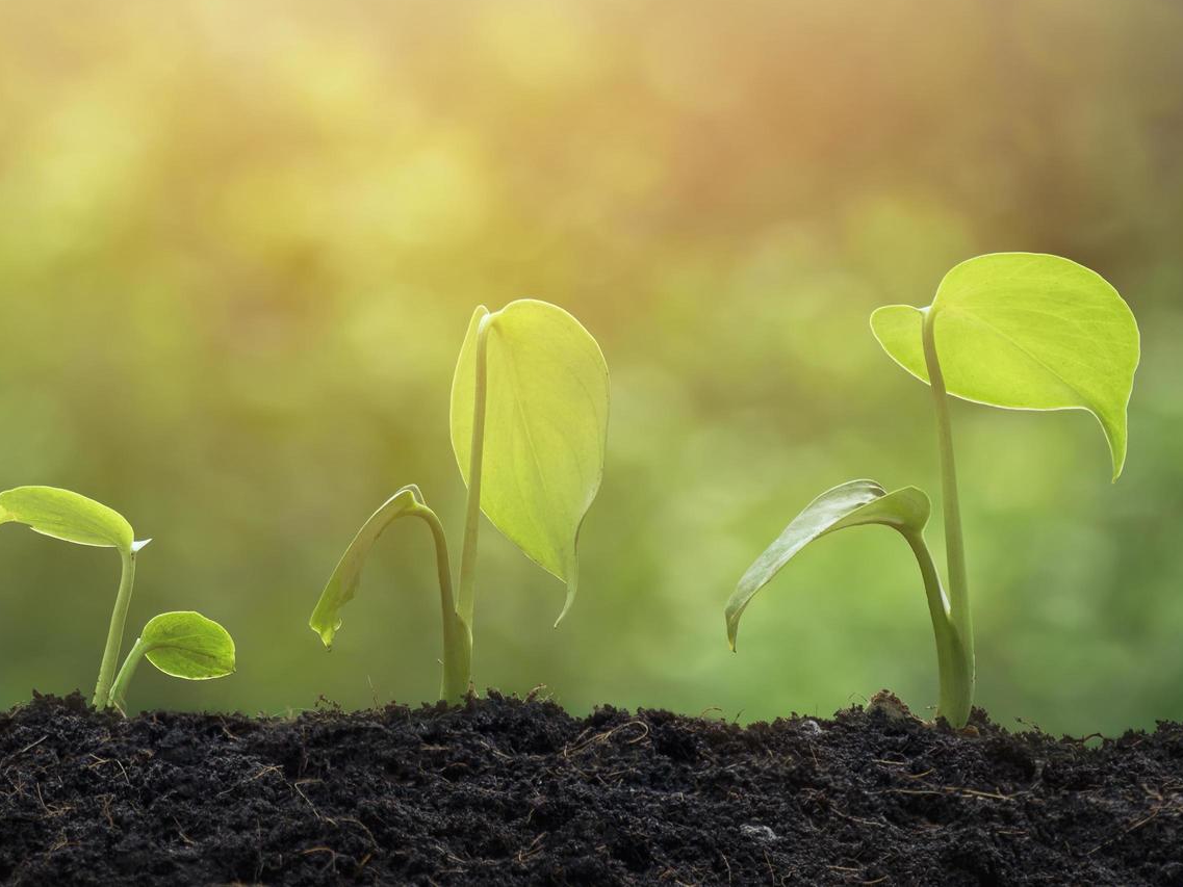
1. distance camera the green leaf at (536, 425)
Approximately 327 millimeters.
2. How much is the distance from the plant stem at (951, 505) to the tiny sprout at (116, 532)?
Straight line: 162 millimeters.
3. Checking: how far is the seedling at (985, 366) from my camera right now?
It's roughly 331 millimeters from the lens.
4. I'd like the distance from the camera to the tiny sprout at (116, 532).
Roughly 326 millimeters from the viewpoint.
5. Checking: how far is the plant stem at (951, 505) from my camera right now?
The depth is 317 millimeters.
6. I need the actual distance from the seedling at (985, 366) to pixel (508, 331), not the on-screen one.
Estimated: 96 millimeters.
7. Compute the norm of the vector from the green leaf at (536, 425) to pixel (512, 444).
It comes to 7 millimeters.
